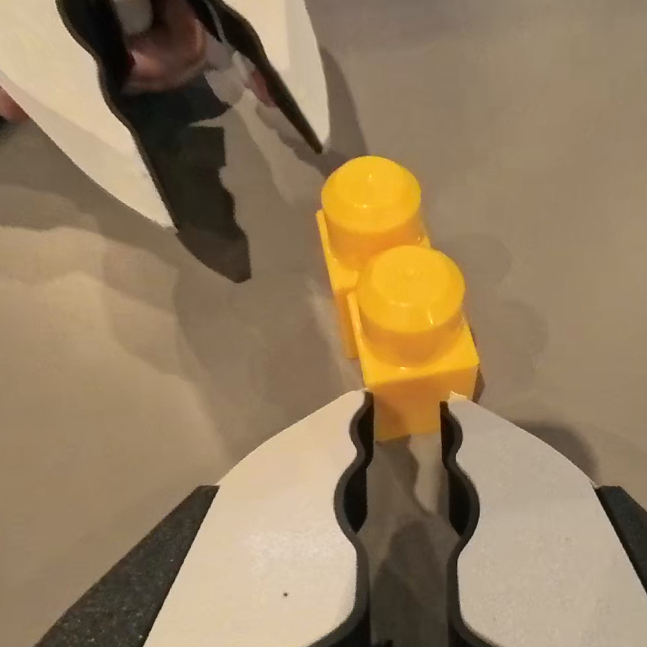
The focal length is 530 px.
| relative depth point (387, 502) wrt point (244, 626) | 9 centimetres |
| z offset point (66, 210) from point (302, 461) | 15 centimetres |
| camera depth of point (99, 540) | 17 centimetres |
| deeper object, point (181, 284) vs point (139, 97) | point (139, 97) |
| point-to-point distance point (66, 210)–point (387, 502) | 18 centimetres |
